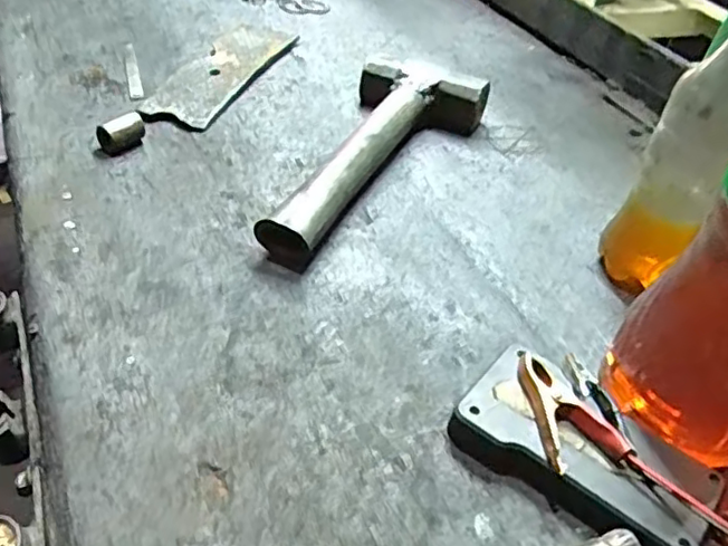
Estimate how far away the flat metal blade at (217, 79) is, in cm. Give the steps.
Opposite edges: (137, 109), (296, 36)
Real size ~ 17.0 cm
Apparent size = sqrt((296 - 137)**2 + (109 - 36)**2) = 175 px
Focal length ~ 670 px
Distance from the camera = focal length * real size / apparent size = 670 * 17.0 / 175 = 65.1 cm
